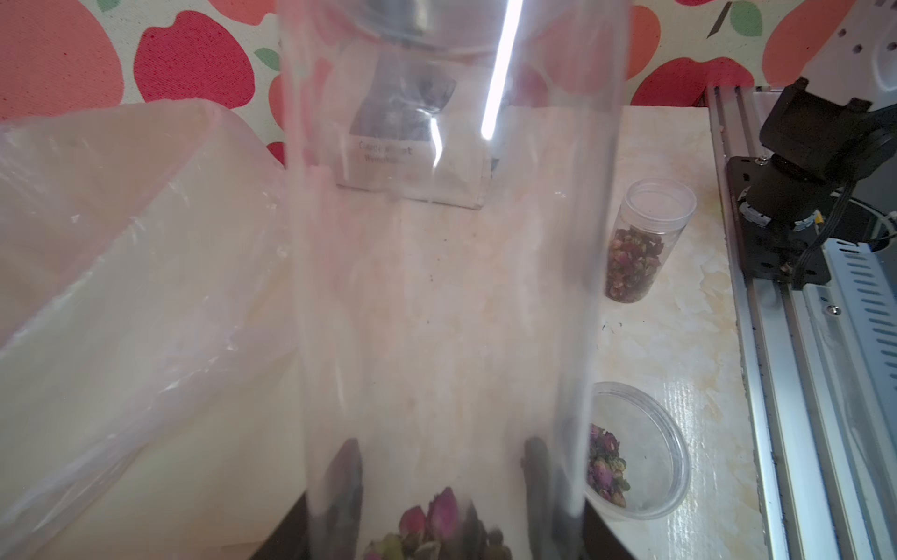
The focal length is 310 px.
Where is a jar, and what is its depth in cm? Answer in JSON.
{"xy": [658, 205], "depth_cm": 27.4}
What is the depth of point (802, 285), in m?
0.327
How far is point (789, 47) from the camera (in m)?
0.494
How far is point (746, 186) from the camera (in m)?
0.412
